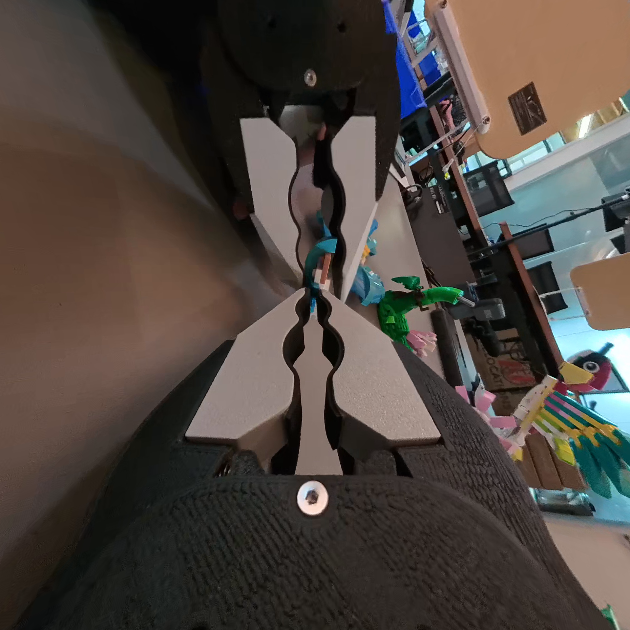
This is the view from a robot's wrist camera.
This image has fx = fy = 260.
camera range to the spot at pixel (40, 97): 10 centimetres
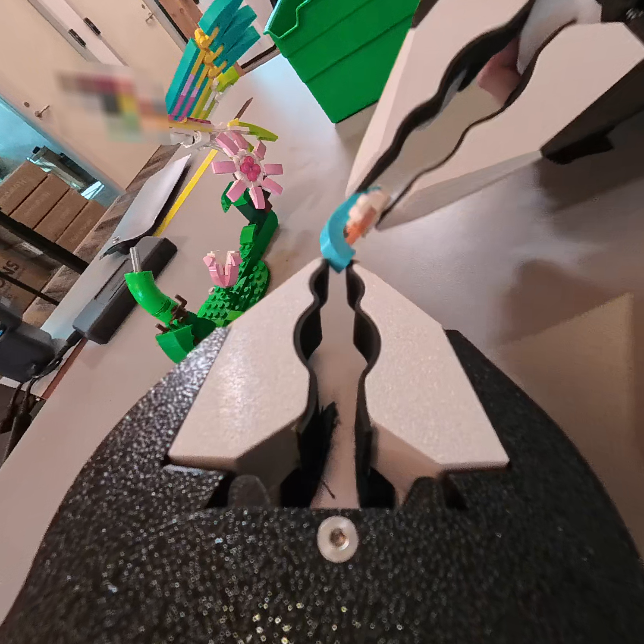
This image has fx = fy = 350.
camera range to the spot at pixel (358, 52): 29 centimetres
